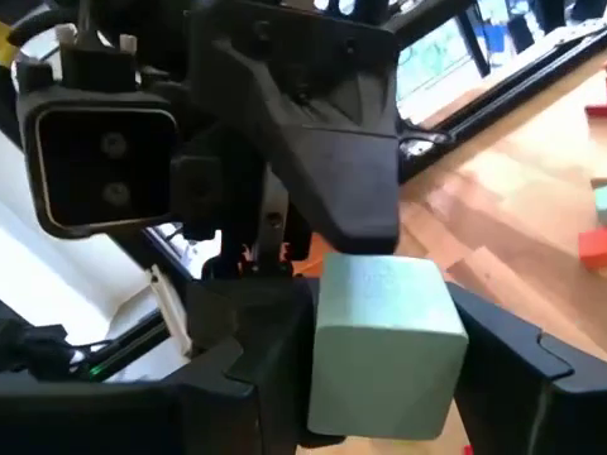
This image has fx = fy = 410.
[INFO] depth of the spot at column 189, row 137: 15.3 centimeters.
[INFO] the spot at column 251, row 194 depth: 15.3 centimeters.
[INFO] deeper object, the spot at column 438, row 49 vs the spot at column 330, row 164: The spot at column 438, row 49.
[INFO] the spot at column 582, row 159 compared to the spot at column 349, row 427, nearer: The spot at column 349, row 427.
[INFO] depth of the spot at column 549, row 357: 6.2 centimeters.
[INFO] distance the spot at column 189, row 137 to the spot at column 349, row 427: 11.3 centimeters.
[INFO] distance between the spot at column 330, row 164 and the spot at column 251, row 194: 7.2 centimeters.
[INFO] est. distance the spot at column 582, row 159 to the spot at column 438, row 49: 302.2 centimeters.
